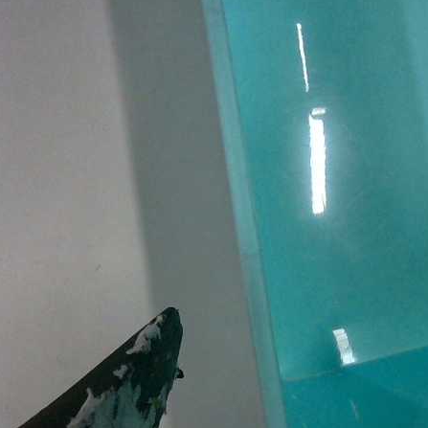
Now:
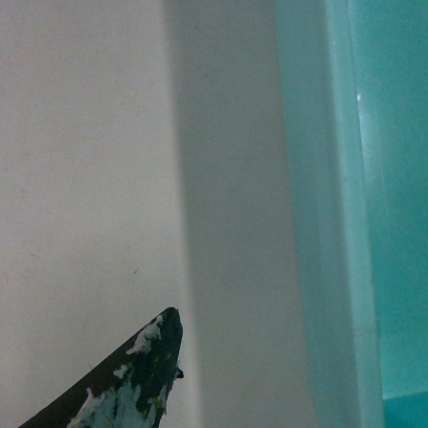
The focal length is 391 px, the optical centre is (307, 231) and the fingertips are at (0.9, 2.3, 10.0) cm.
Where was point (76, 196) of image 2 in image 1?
[36, 204]
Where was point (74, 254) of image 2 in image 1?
[37, 255]
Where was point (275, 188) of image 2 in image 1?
[220, 187]
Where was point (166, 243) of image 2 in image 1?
[124, 244]
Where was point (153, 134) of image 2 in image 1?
[106, 145]
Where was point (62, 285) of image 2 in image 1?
[28, 285]
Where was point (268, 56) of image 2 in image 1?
[207, 70]
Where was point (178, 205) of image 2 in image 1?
[133, 208]
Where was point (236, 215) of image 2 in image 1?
[187, 214]
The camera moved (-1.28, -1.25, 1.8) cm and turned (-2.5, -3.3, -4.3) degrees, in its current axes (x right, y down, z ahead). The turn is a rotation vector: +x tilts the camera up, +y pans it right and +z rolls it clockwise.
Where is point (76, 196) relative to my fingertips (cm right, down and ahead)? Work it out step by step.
Match in image 1: (36, 204)
Lens distortion: small
With the camera's turn undone = (36, 204) rotated by (2.5, 3.3, 4.3) degrees = (70, 169)
Shift in y = 169 − 196 = -27 px
Pixels from centre = 169 − 231 = -62 px
Depth = (focal length × move down − pixels from centre × move ahead) ÷ shift = (391 × (-1.25) − (-62) × 1.8) ÷ (-27) = (-488.75 − (-111.6)) ÷ (-27) = -377.15 ÷ (-27) = 14.0 cm
Right of the camera = (x − centre x) × depth ÷ focal length = (76 − 307) × 14.0 ÷ 391 = -8.3 cm
Down from the camera = (y − centre y) × depth ÷ focal length = (196 − 231) × 14.0 ÷ 391 = -1.3 cm
From the fingertips = (right, down, depth) − fingertips = (-8.3, -1.3, 14.0) − (0.9, 2.3, 10.0) = (-9.2, -3.6, 4.0) cm
Between the fingers? no
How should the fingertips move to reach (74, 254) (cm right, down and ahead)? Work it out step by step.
Match in image 1: (37, 255)
Lens distortion: small
With the camera's turn undone = (37, 255) rotated by (2.5, 3.3, 4.3) degrees = (69, 219)
Shift in y = 219 − 254 = -35 px
Pixels from centre = 219 − 231 = -12 px
Depth = (focal length × move down − pixels from centre × move ahead) ÷ shift = (391 × (-1.25) − (-12) × 1.8) ÷ (-35) = (-488.75 − (-21.6)) ÷ (-35) = -467.15 ÷ (-35) = 13.3 cm
Right of the camera = (x − centre x) × depth ÷ focal length = (74 − 307) × 13.3 ÷ 391 = -7.9 cm
Down from the camera = (y − centre y) × depth ÷ focal length = (254 − 231) × 13.3 ÷ 391 = 0.8 cm
From the fingertips = (right, down, depth) − fingertips = (-7.9, 0.8, 13.3) − (0.9, 2.3, 10.0) = (-8.8, -1.5, 3.3) cm
Between the fingers? no
